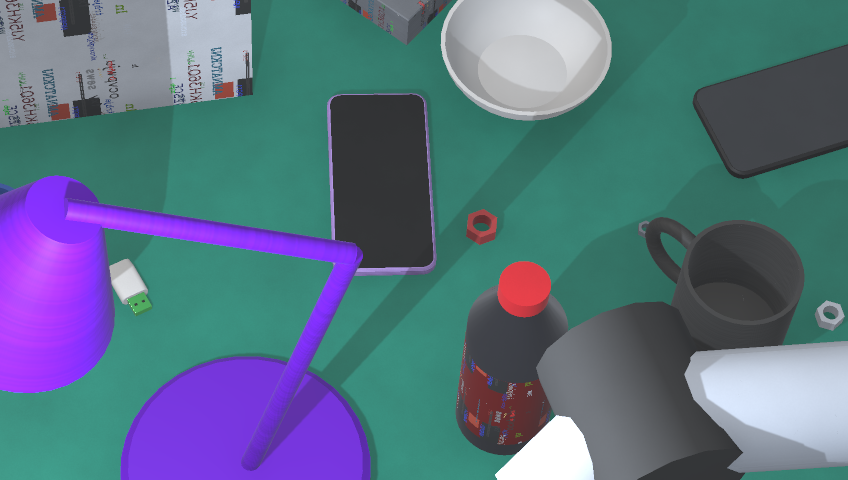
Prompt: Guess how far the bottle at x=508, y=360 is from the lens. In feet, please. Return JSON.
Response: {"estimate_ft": 4.5}

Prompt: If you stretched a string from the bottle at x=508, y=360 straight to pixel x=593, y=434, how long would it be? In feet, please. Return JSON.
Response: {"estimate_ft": 0.9}

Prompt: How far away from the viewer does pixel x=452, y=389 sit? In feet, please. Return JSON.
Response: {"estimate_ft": 4.9}

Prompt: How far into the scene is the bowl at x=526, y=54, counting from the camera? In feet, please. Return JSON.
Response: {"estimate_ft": 5.4}

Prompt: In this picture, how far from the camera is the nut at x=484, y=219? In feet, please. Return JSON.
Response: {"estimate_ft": 5.1}

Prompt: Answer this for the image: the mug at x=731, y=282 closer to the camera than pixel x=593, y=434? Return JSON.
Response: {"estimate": false}

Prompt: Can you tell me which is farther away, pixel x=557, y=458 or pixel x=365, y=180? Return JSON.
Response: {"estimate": "pixel x=365, y=180"}

